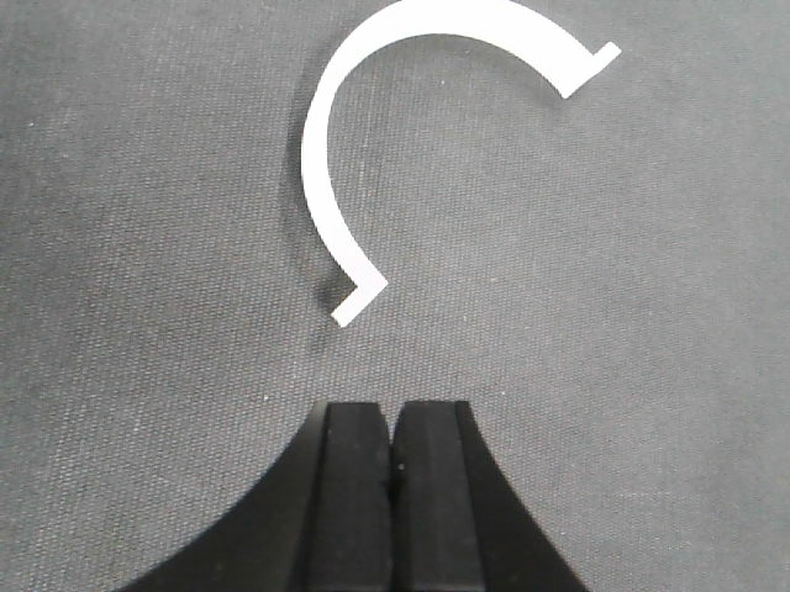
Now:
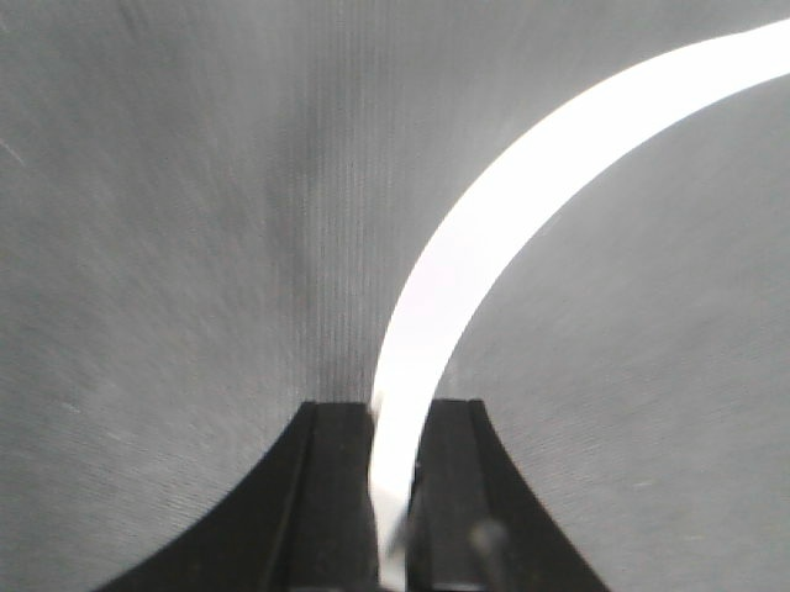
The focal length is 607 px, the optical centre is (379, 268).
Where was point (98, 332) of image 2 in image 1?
[59, 47]
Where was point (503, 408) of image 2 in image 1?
[395, 177]
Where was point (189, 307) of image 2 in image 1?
[148, 43]
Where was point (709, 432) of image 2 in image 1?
[541, 223]
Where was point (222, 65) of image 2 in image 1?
out of view
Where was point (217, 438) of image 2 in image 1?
[154, 156]
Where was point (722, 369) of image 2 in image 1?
[552, 180]
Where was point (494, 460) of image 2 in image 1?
on the gripper
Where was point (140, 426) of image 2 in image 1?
[83, 133]
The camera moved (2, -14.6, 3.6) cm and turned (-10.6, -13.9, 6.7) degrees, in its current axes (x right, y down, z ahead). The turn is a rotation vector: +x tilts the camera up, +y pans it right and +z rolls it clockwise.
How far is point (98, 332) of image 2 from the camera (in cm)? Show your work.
Match in image 1: (59, 47)
Lens distortion: small
Corrected for the turn = (59, 47) rotated by (10.6, 13.9, -6.7) degrees = (183, -30)
Disparity in y = -30 - 332 = -362 px
Pixels from centre = -30 - 268 = -298 px
Depth = (focal length * move down - pixels from centre * move ahead) / disparity = (607 * (-14.6) - (-298) * 3.6) / (-362) = (-8862.2 - (-1072.8)) / (-362) = -7789.4 / (-362) = 21.5 cm
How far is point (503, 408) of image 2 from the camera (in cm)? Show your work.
Match in image 1: (395, 177)
Lens distortion: small
Corrected for the turn = (395, 177) rotated by (10.6, 13.9, -6.7) degrees = (532, 41)
Disparity in y = 41 - 408 = -367 px
Pixels from centre = 41 - 268 = -227 px
Depth = (focal length * move down - pixels from centre * move ahead) / disparity = (607 * (-14.6) - (-227) * 3.6) / (-367) = (-8862.2 - (-817.2)) / (-367) = -8045 / (-367) = 21.9 cm
